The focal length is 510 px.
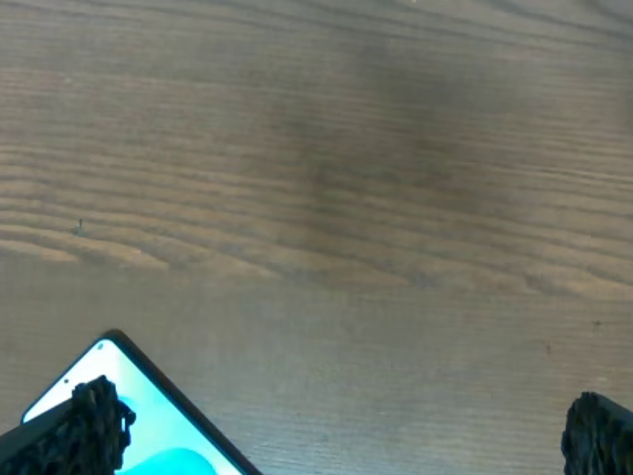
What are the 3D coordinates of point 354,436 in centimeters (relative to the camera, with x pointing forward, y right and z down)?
(31.4, 2.4, 12.5)

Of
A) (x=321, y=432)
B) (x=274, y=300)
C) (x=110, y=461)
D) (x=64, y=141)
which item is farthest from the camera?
(x=64, y=141)

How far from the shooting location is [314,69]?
0.38 metres

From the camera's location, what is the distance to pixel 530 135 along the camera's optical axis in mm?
365

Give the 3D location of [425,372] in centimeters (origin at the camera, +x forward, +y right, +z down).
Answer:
(32.3, 7.1, 8.7)

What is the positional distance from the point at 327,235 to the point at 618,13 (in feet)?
0.97

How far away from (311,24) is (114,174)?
185 millimetres

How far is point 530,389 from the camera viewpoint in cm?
31.8

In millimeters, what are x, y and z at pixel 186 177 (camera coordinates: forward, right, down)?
(363, -91, -42)

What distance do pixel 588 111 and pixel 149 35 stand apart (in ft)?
1.11

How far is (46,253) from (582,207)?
37.2 centimetres

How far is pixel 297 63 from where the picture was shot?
0.39 m

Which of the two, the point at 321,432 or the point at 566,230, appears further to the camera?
the point at 566,230

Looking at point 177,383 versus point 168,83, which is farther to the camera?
point 168,83

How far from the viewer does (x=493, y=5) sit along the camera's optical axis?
1.295ft

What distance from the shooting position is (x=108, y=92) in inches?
15.09

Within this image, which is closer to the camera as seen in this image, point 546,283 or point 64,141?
point 546,283

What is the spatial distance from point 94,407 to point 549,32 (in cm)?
41.5

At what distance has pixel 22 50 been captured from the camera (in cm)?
39.5

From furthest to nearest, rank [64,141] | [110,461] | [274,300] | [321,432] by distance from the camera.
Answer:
[64,141] > [274,300] > [321,432] > [110,461]

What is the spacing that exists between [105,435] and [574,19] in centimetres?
43.4

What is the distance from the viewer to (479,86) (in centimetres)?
37.6

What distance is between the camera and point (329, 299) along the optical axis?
1.107ft
